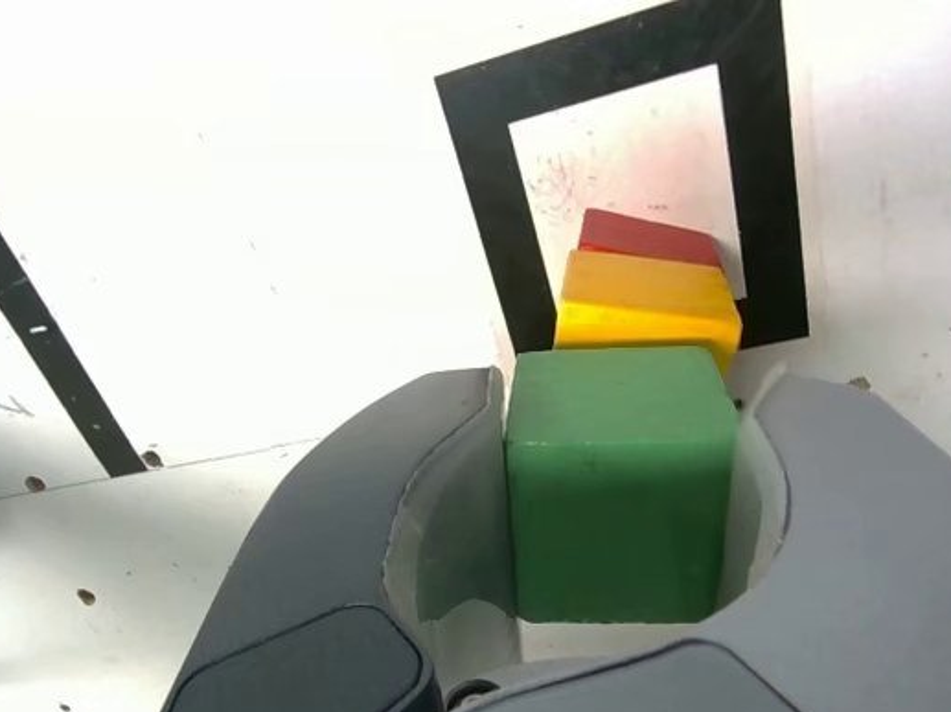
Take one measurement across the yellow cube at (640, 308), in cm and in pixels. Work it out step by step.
Physical size ≈ 3.9 cm
Endpoints: (561, 296), (741, 324)
Size in the image = √((741 - 561)² + (324 - 296)²) = 182 px
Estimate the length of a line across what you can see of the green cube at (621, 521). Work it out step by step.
Physical size ≈ 5.3 cm
Endpoints: (621, 348), (621, 620)
Size in the image = 620 - 348 = 272 px
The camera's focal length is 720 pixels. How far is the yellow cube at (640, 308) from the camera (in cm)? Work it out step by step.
Depth = focal length · physical size / size in the image = 720 · 3.9 / 182 = 15.4 cm
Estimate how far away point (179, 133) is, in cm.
23.0
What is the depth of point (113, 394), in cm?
28.7
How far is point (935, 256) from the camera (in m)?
0.217
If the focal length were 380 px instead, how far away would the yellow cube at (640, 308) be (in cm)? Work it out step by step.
Depth = focal length · physical size / size in the image = 380 · 3.9 / 182 = 8.1 cm
